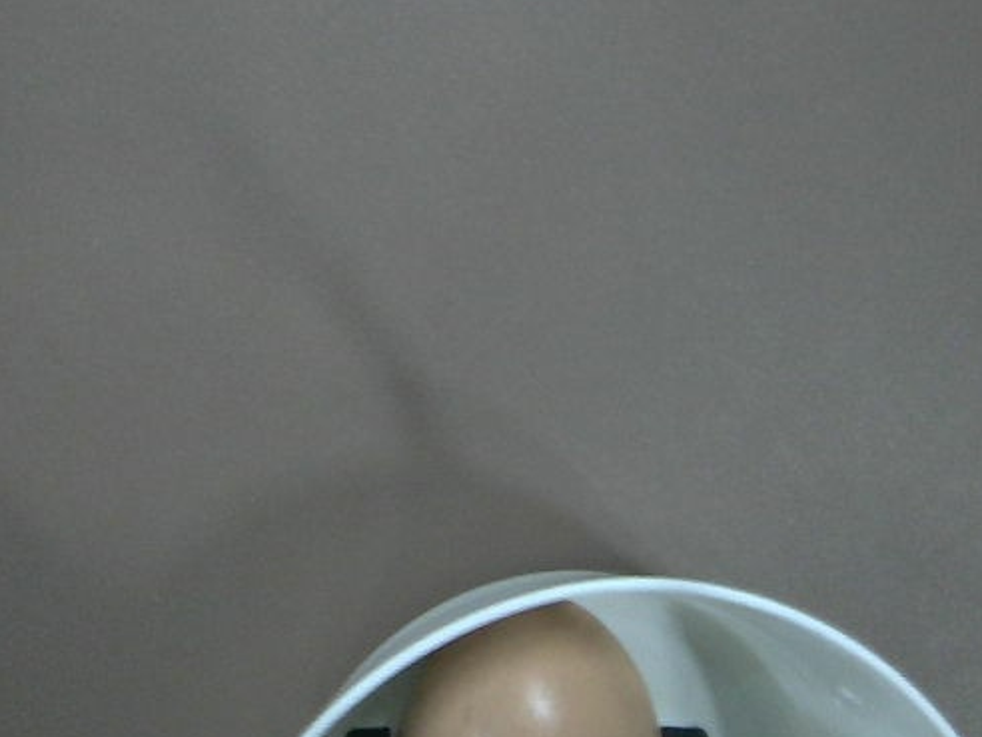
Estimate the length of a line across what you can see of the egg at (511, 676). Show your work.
Physical size: about 3.5 cm
Edges: (420, 676), (639, 676)
Size in pixels = 639 - 420 = 219 px
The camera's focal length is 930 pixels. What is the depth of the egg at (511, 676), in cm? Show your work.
Depth = focal length * physical size / size in pixels = 930 * 3.5 / 219 = 14.9 cm
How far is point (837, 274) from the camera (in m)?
0.180
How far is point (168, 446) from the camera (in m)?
0.165
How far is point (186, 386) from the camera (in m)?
0.165
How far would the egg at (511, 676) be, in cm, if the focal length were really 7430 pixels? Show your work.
Depth = focal length * physical size / size in pixels = 7430 * 3.5 / 219 = 118.7 cm
